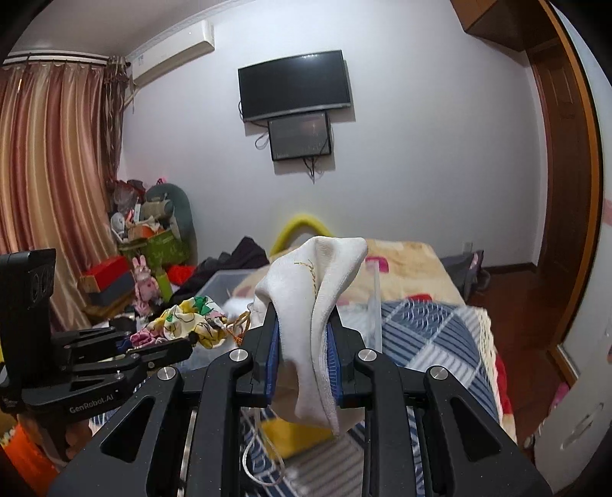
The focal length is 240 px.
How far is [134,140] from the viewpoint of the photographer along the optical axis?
159.3 centimetres

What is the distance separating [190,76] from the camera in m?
1.330

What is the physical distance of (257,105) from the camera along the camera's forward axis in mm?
1327

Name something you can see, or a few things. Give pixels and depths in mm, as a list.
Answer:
- white drawstring pouch (317, 306): 105 mm

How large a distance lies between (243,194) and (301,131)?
614mm

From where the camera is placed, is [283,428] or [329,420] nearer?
[329,420]

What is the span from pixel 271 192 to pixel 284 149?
12.61 inches

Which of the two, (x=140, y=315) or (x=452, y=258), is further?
(x=452, y=258)

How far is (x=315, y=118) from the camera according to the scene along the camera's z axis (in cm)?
130.5

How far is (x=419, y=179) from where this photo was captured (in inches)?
54.84

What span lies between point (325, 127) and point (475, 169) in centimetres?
111.4

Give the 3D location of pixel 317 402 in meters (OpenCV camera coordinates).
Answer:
(0.008, 0.064, 0.088)

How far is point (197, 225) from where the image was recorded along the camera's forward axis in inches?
70.90

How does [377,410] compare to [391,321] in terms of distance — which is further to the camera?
[391,321]

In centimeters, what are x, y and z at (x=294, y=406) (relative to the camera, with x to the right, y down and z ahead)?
(-0.2, 7.1, 9.4)

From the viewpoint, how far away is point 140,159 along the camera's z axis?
5.430 feet

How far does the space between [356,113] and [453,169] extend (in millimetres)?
765

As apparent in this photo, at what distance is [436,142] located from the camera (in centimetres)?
126.8
